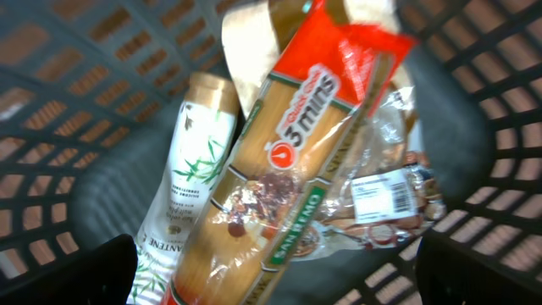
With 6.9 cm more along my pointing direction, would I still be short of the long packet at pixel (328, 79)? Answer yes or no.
yes

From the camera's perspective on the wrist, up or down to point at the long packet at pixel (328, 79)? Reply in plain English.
Should be up.

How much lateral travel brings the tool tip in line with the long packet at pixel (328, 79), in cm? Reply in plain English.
3.8 cm to the right, roughly.

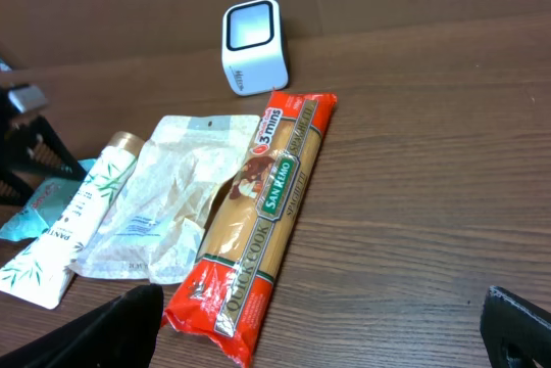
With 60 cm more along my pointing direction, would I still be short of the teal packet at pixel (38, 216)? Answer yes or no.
no

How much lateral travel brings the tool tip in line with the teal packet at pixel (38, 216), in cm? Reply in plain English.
33.1 cm to the left, roughly.

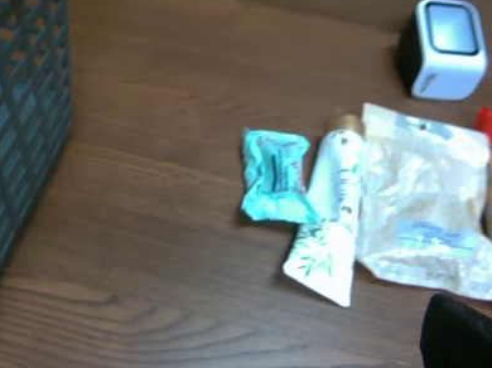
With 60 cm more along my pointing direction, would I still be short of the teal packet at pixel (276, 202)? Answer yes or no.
no

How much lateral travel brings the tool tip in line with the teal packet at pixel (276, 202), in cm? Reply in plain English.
7.6 cm to the right, roughly.

